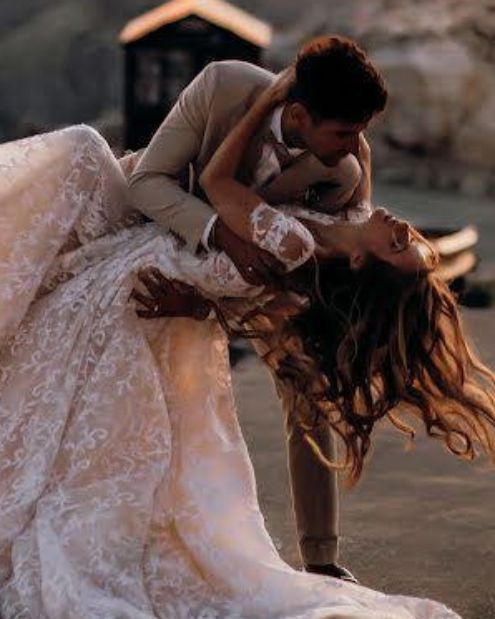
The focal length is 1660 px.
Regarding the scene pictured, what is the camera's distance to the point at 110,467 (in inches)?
182

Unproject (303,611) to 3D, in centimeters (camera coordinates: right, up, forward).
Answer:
(14, -76, 421)

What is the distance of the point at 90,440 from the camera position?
464cm

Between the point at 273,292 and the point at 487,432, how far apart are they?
692 millimetres

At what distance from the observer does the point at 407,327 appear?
4.49 metres

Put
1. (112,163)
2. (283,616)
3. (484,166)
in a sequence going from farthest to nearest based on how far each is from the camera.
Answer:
(484,166)
(112,163)
(283,616)

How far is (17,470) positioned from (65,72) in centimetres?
3279

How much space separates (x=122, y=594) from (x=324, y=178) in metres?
1.26

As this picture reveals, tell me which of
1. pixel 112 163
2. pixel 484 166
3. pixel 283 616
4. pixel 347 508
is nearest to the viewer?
pixel 283 616

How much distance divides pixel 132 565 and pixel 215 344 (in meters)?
0.69

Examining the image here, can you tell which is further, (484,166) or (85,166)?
(484,166)

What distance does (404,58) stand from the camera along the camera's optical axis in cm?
1806

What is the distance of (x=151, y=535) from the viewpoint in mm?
4583

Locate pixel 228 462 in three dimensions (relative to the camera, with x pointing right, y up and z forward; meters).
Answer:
(-0.05, -0.43, 4.69)

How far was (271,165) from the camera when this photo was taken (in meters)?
4.60

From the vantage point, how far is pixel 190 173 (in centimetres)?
479

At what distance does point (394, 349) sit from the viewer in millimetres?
4506

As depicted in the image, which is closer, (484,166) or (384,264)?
(384,264)

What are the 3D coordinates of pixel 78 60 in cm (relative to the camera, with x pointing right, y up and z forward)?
(-375, 555, 3678)

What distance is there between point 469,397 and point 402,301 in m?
0.33

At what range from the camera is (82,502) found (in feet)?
15.0

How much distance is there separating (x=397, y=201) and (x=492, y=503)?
10170 millimetres

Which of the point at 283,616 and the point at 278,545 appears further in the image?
the point at 278,545
